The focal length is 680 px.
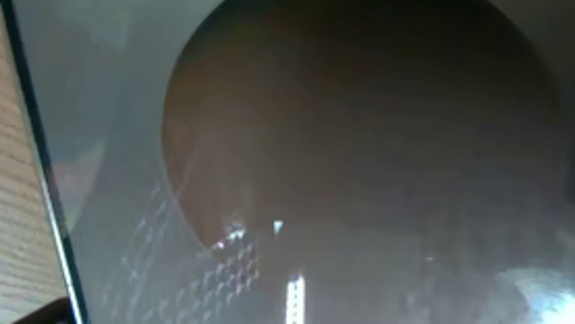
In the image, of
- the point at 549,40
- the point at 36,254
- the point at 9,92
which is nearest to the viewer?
the point at 549,40

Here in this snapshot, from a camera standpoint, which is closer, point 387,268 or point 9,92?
point 387,268

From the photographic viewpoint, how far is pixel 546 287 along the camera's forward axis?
84mm

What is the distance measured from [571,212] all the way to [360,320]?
3.1 centimetres

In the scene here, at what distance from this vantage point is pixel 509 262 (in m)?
0.08

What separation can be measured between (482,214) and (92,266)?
0.05 m

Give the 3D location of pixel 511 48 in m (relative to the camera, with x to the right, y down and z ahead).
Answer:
(0.025, -0.013, 0.072)

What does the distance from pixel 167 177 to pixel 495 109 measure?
0.04 meters

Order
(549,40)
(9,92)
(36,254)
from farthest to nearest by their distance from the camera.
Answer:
(36,254)
(9,92)
(549,40)

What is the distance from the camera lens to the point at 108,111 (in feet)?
0.28

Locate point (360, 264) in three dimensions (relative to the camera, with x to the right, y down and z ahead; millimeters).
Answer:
(10, 13, 88)

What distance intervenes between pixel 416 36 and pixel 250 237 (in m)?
0.03

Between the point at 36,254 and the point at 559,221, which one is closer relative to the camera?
the point at 559,221

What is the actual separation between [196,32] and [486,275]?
4.7 cm

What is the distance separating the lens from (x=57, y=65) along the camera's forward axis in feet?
0.28

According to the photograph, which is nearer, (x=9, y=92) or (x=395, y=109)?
(x=395, y=109)

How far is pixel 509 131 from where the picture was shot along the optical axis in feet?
0.25

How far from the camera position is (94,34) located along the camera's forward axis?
82 mm

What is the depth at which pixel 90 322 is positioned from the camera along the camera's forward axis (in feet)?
0.33

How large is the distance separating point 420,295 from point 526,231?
0.054 feet

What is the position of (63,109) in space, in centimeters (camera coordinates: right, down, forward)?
(-2.7, -0.7, 8.7)

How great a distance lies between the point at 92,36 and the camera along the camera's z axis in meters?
0.08

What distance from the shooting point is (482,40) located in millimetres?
73
